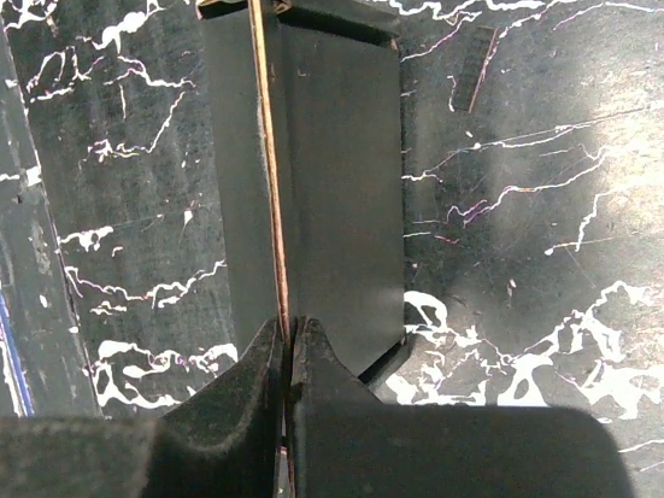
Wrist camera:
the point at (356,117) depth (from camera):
17.2 cm.
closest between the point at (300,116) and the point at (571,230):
The point at (300,116).
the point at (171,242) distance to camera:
26.5 cm.
